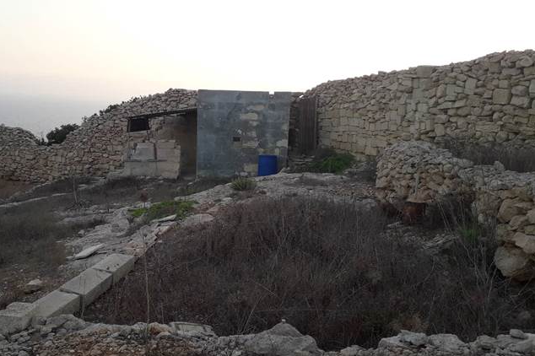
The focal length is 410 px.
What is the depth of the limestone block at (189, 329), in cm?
327.0
